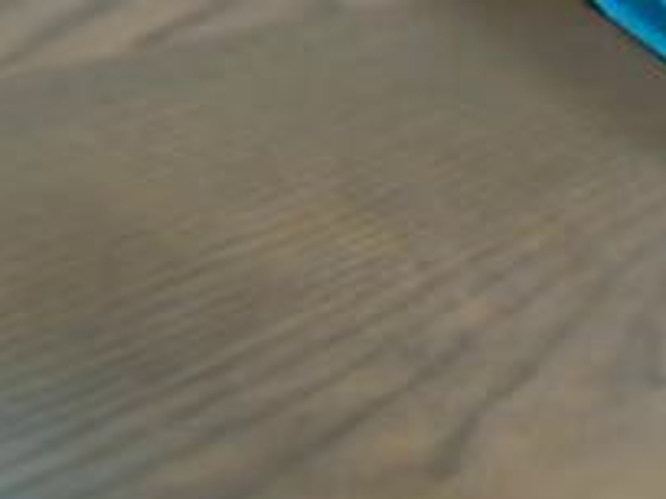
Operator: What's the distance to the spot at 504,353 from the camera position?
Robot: about 0.304 m
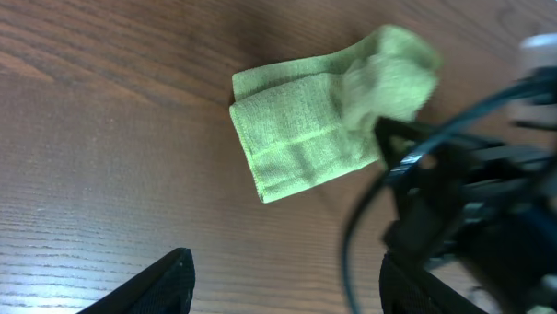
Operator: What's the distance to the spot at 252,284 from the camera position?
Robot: about 0.287 m
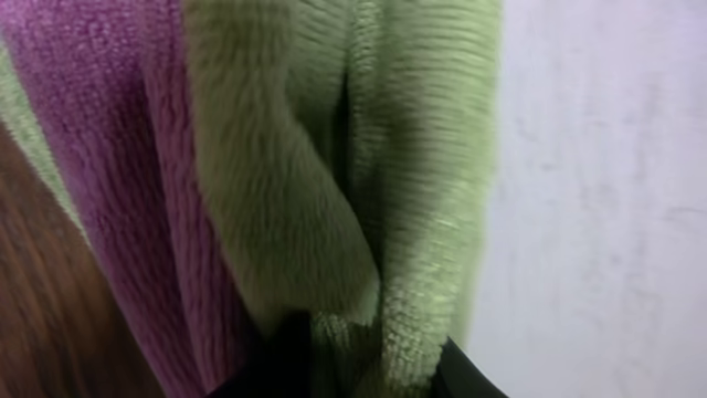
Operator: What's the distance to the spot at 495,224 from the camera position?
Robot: about 0.305 m
